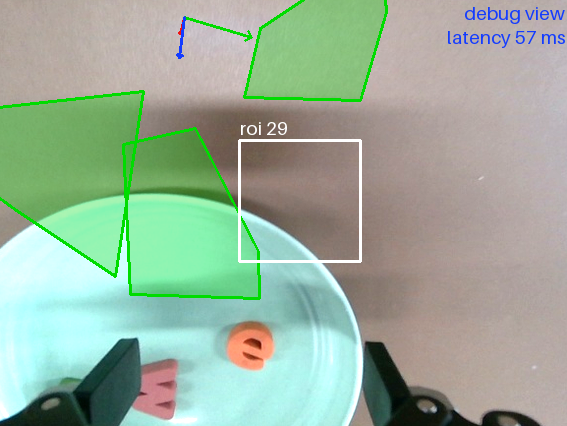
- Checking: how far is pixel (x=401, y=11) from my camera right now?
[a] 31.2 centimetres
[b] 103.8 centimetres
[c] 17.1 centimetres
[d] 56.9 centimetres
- c
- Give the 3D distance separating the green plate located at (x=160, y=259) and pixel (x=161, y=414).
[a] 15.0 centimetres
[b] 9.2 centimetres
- b
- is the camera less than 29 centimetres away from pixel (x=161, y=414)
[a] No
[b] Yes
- b
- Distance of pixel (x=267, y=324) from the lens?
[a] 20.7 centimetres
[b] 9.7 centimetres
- a
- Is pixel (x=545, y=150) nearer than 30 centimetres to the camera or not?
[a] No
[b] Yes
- b
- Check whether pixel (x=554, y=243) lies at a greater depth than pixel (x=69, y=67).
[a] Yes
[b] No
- a
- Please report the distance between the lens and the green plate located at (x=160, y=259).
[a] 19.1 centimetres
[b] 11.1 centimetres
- a
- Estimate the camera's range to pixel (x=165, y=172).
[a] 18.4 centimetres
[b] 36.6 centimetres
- a
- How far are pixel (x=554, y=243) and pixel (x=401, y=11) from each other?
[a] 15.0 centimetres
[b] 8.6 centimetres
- a
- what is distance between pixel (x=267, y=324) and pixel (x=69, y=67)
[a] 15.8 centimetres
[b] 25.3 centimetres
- a
